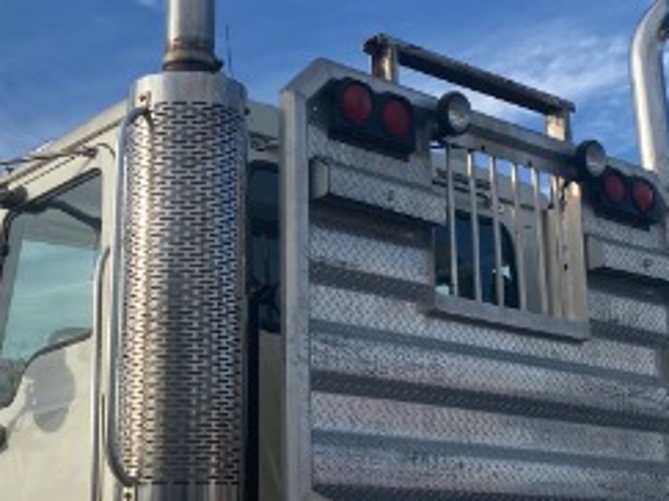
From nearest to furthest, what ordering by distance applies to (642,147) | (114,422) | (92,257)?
(114,422), (92,257), (642,147)

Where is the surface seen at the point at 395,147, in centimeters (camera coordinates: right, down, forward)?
(18, -31, 406)

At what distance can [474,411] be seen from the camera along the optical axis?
411cm

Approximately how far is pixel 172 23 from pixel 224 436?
1.17 m

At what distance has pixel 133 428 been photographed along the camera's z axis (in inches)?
138

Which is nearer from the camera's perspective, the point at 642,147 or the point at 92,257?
the point at 92,257

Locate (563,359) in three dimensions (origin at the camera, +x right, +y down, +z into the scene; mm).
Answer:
(738, 351, 4467)

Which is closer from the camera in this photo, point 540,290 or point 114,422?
point 114,422

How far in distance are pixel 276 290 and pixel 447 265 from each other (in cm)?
62

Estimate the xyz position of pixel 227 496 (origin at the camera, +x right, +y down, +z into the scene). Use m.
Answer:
(-0.28, 0.64, 3.56)

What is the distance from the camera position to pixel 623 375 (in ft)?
15.4

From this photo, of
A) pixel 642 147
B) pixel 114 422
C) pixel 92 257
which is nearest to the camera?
pixel 114 422

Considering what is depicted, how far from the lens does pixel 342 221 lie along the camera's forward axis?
3936mm

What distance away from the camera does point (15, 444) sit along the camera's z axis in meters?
4.32

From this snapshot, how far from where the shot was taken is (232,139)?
3775 mm

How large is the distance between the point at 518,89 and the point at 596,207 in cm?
50

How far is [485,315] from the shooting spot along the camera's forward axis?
166 inches

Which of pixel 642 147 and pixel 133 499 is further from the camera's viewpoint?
pixel 642 147

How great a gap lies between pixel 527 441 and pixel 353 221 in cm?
91

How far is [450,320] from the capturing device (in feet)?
13.5

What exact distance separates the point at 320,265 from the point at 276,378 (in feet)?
1.18

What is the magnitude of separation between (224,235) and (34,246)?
1216 millimetres

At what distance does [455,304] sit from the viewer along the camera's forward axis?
13.6 ft
